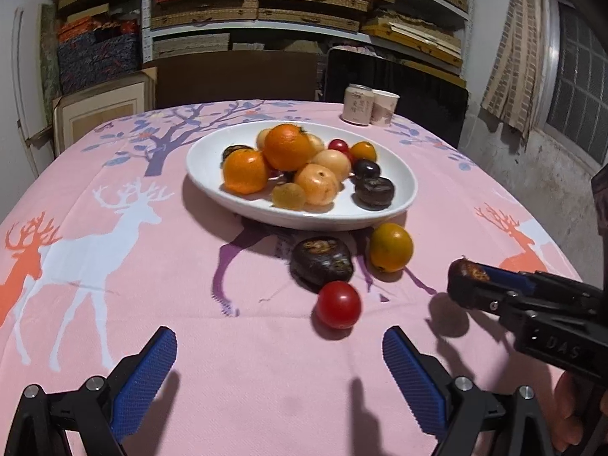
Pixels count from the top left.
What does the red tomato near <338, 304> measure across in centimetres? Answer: 2.9
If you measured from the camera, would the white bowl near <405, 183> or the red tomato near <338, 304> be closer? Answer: red tomato
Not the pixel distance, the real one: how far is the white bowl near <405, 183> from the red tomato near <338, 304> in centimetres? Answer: 18.9
